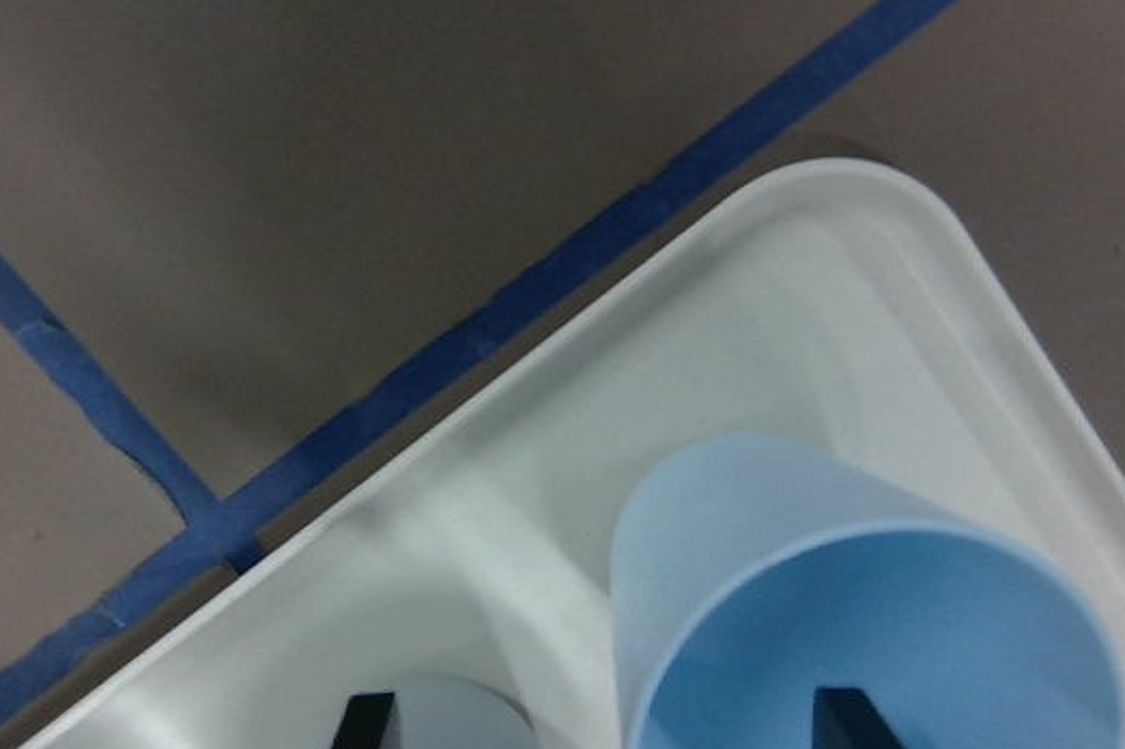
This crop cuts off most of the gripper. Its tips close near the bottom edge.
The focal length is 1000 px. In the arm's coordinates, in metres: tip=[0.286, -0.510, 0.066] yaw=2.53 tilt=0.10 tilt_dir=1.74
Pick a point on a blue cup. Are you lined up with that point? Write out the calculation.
Blue cup: pixel (915, 618)
Going straight down, the gripper lands at: (603, 738)
Gap right in the picture ≈ 0.066 m
Gap up in the picture ≈ 0.002 m
Picture right, in the arm's axes = (cos(yaw), sin(yaw)) = (cos(2.53), sin(2.53)) = (-0.819, 0.574)
Picture up, in the arm's axes = (-sin(yaw), cos(yaw)) = (-0.574, -0.819)
Move = gap right × picture right + gap up × picture up = 0.066 × (-0.819, 0.574) + 0.002 × (-0.574, -0.819) = (-0.055, 0.036) m
New position = tip + move = (0.286, -0.510) + (-0.055, 0.036) = (0.231, -0.474) m
Length of the move = √((-0.055)² + 0.036²) = 0.066 m
Lined up (within 0.02 m)? 0.066 ≥ 0.02, so no
